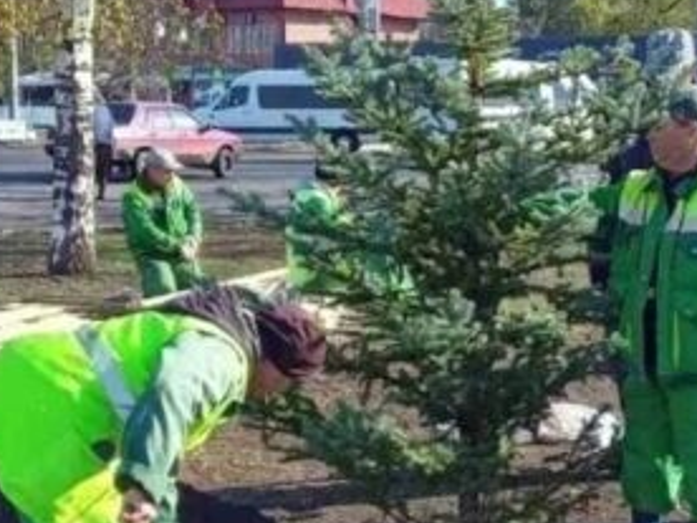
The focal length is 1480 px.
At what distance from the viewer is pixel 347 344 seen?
4613 millimetres

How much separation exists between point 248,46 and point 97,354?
2865 inches

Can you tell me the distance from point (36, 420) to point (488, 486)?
1.65 m

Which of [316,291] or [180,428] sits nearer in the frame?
[180,428]

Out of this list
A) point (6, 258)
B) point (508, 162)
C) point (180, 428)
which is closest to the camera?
point (180, 428)

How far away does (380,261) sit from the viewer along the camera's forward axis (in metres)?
4.43

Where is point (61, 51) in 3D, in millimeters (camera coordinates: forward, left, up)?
(12811, 2418, 1780)

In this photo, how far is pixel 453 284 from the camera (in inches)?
176

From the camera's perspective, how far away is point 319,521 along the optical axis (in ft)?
18.5

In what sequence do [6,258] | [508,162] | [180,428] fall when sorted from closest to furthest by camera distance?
1. [180,428]
2. [508,162]
3. [6,258]

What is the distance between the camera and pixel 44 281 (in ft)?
42.3

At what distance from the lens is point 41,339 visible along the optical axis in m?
3.38

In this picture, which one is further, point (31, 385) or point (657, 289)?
point (657, 289)

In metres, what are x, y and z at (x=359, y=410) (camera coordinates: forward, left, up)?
(4.28, -0.03, -0.43)

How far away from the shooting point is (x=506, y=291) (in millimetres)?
4492

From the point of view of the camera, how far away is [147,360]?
324cm

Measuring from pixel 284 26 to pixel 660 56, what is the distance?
6806cm

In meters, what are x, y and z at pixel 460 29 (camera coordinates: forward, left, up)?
(4.43, -0.34, 0.70)

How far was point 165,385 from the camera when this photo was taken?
3.08m

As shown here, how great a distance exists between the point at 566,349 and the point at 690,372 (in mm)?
497

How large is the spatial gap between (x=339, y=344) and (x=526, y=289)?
2.03ft

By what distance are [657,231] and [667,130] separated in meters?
0.34

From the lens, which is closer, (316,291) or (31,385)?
(31,385)
